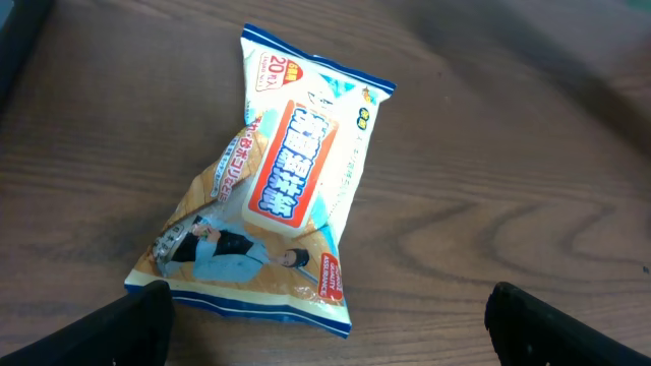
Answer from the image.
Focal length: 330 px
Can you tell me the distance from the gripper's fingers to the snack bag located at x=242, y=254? 121 millimetres
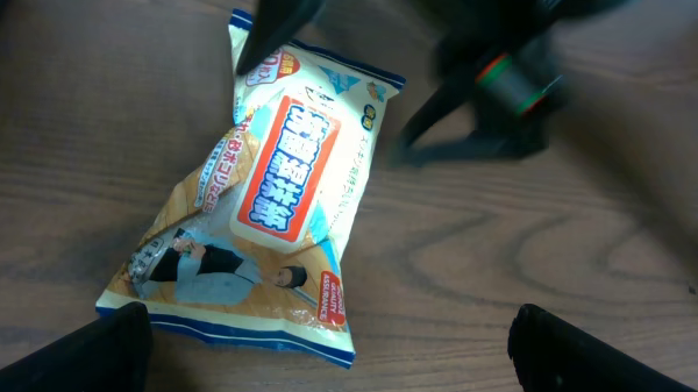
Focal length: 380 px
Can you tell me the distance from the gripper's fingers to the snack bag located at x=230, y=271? 121 millimetres
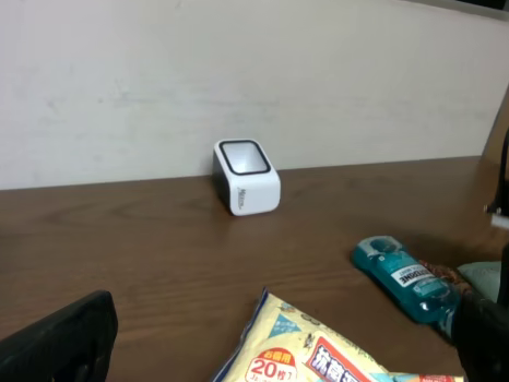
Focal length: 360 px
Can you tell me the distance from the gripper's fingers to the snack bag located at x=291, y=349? 223 millimetres
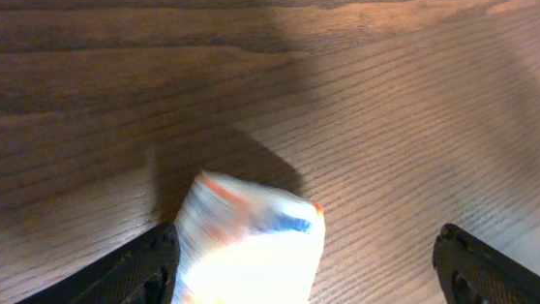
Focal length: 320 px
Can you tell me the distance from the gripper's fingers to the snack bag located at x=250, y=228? 18 millimetres
